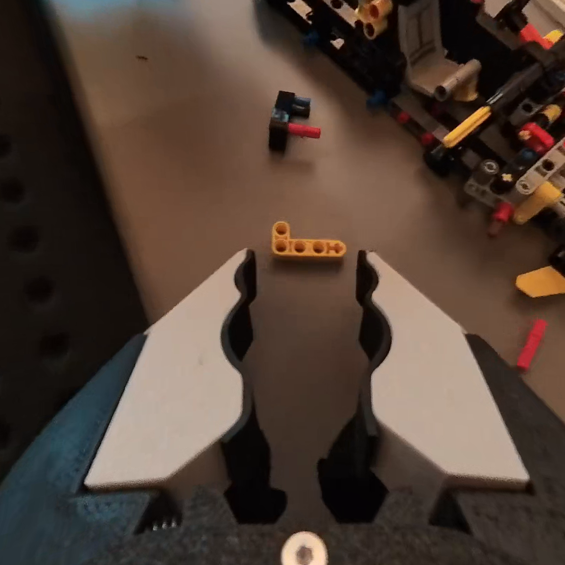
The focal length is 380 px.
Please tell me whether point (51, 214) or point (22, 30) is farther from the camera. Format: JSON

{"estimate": "point (22, 30)"}

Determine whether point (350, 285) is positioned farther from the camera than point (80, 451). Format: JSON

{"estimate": true}

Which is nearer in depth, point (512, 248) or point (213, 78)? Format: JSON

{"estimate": "point (512, 248)"}

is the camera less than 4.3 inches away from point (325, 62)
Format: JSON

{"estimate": false}

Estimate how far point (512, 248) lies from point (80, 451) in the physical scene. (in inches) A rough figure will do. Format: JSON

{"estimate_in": 7}

